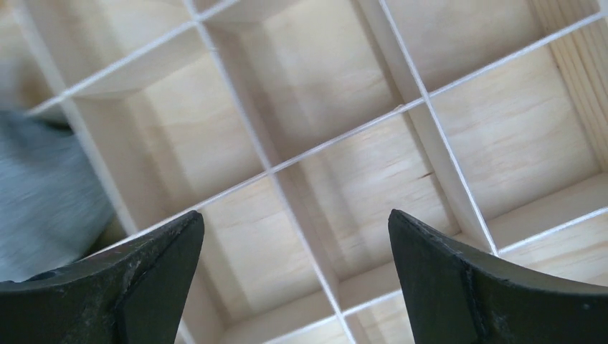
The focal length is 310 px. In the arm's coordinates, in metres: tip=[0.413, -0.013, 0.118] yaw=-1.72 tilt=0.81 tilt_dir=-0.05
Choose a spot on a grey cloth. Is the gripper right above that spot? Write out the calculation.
Grey cloth: pixel (56, 207)
Spot straight below the gripper: (310, 191)
Gap right in the picture ≈ -0.177 m
Gap up in the picture ≈ -0.008 m
Picture right, in the arm's axes = (cos(yaw), sin(yaw)) = (cos(-1.72), sin(-1.72)) = (-0.149, -0.989)
Picture up, in the arm's axes = (-sin(yaw), cos(yaw)) = (0.989, -0.149)
Move = gap right · picture right + gap up · picture up = -0.177 · (-0.149, -0.989) + (-0.008) · (0.989, -0.149) = (0.018, 0.176) m
New position = tip + move = (0.413, -0.013) + (0.018, 0.176) = (0.431, 0.163) m
Distance to move = √(0.018² + 0.176²) = 0.177 m
Lined up (within 0.02 m)? 0.177 ≥ 0.02, so no
